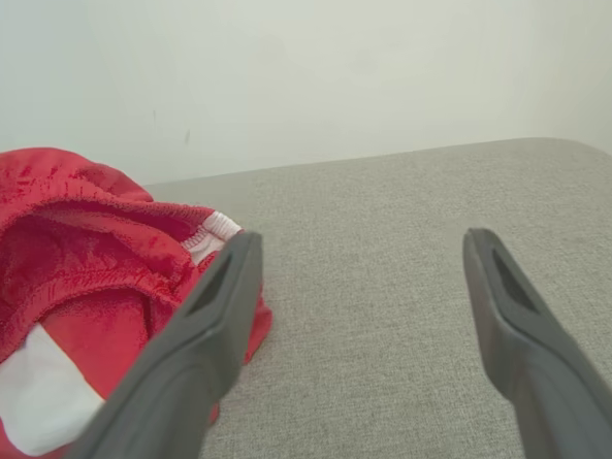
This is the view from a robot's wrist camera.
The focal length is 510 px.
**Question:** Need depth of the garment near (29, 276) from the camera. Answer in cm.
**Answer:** 26.5 cm

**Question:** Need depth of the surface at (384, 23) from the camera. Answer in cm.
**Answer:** 63.7 cm

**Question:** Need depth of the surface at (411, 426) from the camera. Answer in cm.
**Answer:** 24.0 cm

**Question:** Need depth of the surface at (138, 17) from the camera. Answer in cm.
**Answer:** 64.0 cm

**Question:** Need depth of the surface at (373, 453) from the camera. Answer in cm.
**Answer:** 23.2 cm

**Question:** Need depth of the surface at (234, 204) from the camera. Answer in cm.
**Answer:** 45.7 cm

